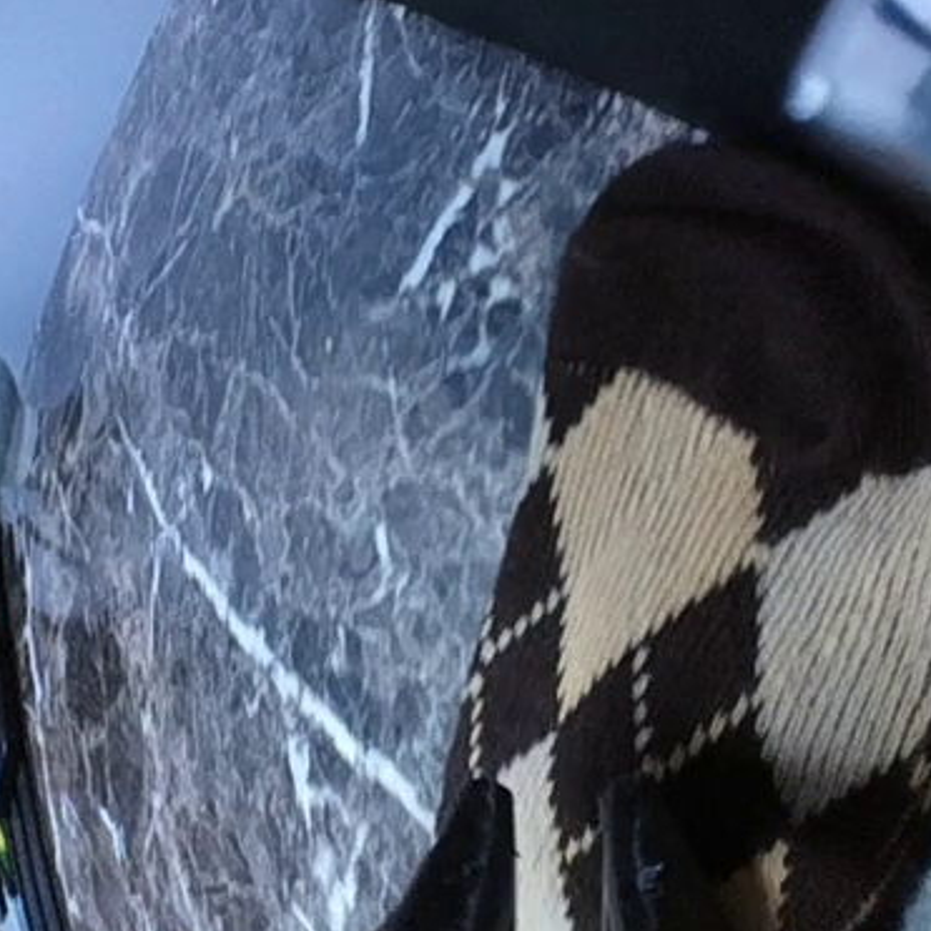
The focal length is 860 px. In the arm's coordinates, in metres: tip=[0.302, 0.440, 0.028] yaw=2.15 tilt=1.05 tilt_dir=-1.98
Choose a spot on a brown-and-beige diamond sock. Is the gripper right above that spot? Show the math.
Brown-and-beige diamond sock: at (734, 621)
Spot straight below the gripper: (644, 800)
Gap right in the picture ≈ 0.021 m
Gap up in the picture ≈ 0.022 m
Picture right, in the arm's axes = (cos(yaw), sin(yaw)) = (cos(2.15), sin(2.15)) = (-0.547, 0.837)
Picture up, in the arm's axes = (-sin(yaw), cos(yaw)) = (-0.837, -0.547)
Move = gap right × picture right + gap up × picture up = 0.021 × (-0.547, 0.837) + 0.022 × (-0.837, -0.547) = (-0.030, 0.006) m
Goal = tip + move = (0.302, 0.440) + (-0.030, 0.006) = (0.272, 0.446) m
Length of the move = √((-0.030)² + 0.006²) = 0.031 m
Lined up (within 0.02 m)? 0.031 ≥ 0.02, so no
